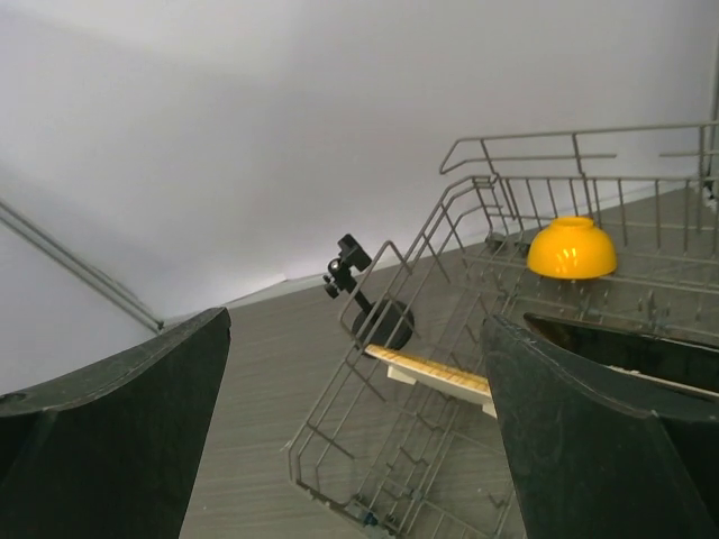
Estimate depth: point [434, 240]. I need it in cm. Somewhere near 84.3cm.
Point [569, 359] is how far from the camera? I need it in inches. Maybe 3.9in.
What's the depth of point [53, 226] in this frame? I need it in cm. 90.0cm.
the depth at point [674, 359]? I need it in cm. Roughly 30.7cm.
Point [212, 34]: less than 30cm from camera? No
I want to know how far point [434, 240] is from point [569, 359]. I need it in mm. Estimated: 753mm.
